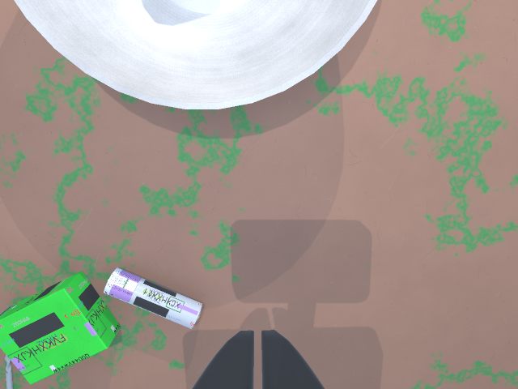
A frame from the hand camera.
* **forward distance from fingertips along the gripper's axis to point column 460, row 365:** 9.1 cm
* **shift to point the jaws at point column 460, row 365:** 16.1 cm right and 10.0 cm down
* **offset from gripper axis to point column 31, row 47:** 13.6 cm left and 13.4 cm up
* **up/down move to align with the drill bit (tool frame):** 9.5 cm down
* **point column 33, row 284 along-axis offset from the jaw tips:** 8.5 cm
